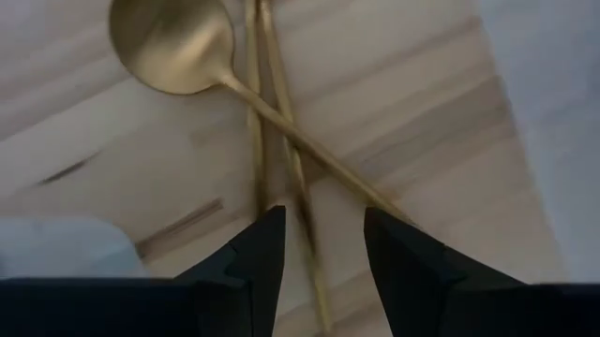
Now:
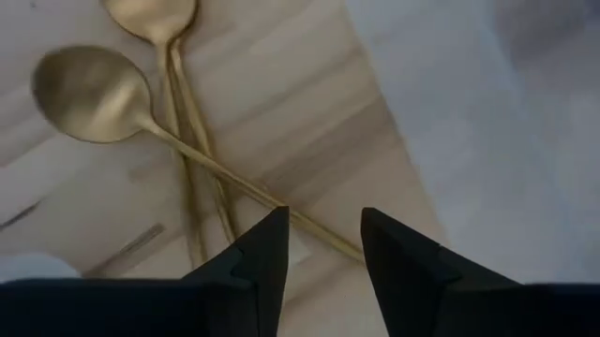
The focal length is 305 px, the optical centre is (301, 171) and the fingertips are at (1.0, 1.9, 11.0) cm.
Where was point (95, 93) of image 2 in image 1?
[173, 31]
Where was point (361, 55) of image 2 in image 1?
[475, 28]
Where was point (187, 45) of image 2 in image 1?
out of view
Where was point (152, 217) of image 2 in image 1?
[213, 191]
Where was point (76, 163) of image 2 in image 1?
[141, 116]
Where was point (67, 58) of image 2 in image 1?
out of view
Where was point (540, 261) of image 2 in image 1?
out of view
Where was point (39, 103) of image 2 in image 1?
[114, 33]
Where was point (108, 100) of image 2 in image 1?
[186, 44]
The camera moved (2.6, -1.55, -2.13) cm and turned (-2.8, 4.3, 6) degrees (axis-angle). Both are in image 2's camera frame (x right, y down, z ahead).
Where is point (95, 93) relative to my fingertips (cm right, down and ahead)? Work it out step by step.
Same point in image 1: (173, 31)
Lens distortion: small
Corrected for the turn = (173, 31) rotated by (2.8, -4.3, -6) degrees = (126, 23)
Disparity in y = 23 - 93 = -70 px
Pixels from centre = 23 - 171 = -148 px
Depth = (focal length · move down - pixels from centre · move ahead) / disparity = (305 · (-1.55) - (-148) · (-2.13)) / (-70) = (-472.75 - 315.24) / (-70) = -787.99 / (-70) = 11.3 cm
Right of the camera ≈ -7.8 cm
Down from the camera ≈ -2.9 cm
From the fingertips = (right, down, depth) - fingertips = (-7.8, -2.9, 11.3) - (1.0, 1.9, 11.0) = (-8.8, -4.8, 0.3) cm
Would closing now pinch that exact spot? no
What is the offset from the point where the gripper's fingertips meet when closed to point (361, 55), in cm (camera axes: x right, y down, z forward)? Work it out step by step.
Same point in image 1: (475, 28)
Lens distortion: small
Corrected for the turn = (475, 28) rotated by (2.8, -4.3, -6) degrees = (434, -1)
Disparity in x = 434 - 361 = 73 px
Pixels from centre = 434 - 301 = 133 px
Depth = (focal length · move right - pixels from centre · move ahead) / disparity = (305 · 2.6 - 133 · (-2.13)) / 73 = (793 - (-283.29)) / 73 = 1076.29 / 73 = 14.7 cm
Right of the camera = (x - centre x) · depth / focal length = (361 - 301) · 14.7 / 305 = 2.9 cm
Down from the camera = (y - centre y) · depth / focal length = (55 - 171) · 14.7 / 305 = -5.6 cm
From the fingertips = (right, down, depth) - fingertips = (2.9, -5.6, 14.7) - (1.0, 1.9, 11.0) = (1.9, -7.5, 3.7) cm
Would closing now pinch that exact spot? no
